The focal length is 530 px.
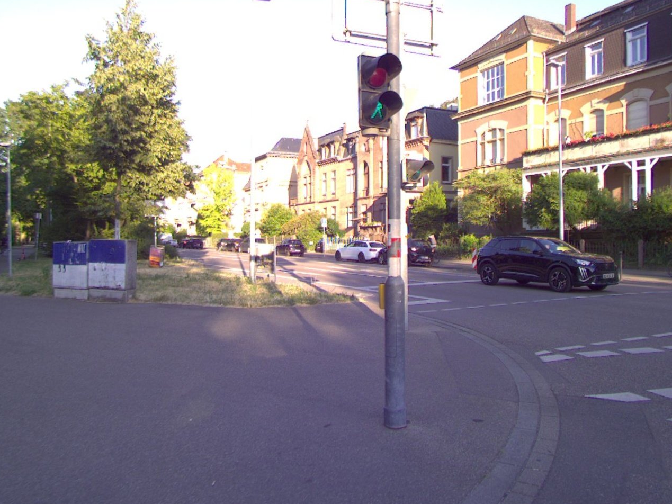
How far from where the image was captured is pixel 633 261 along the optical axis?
83.8 feet

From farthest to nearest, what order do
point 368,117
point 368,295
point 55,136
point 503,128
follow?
1. point 503,128
2. point 55,136
3. point 368,295
4. point 368,117

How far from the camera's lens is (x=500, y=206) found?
38395 millimetres

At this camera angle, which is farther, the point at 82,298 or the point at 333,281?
the point at 333,281

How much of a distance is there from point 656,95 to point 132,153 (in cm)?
2792

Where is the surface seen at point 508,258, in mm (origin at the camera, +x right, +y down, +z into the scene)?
(5302, 180, 16786)

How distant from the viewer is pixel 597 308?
36.7 feet

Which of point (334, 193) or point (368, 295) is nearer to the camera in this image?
point (368, 295)

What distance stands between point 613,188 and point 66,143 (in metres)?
33.7

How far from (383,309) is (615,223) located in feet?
66.7

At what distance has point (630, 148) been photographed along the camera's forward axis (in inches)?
1154

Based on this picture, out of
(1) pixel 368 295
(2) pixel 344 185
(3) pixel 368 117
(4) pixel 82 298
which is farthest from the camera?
(2) pixel 344 185

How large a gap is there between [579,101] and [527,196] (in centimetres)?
643

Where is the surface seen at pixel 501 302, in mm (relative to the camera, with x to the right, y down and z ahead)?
(3762, 1098, 12464)

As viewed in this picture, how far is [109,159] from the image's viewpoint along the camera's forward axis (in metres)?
21.2

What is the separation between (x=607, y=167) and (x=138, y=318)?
2929cm

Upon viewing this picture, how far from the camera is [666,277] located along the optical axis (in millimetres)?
20045

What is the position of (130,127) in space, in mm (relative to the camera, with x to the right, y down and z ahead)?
(-7760, -4522, 19072)

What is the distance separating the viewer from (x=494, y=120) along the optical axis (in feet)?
127

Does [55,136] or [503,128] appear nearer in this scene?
[55,136]

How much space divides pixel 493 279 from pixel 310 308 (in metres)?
8.79

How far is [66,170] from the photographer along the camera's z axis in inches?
1248

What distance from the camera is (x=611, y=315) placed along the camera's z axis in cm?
1025
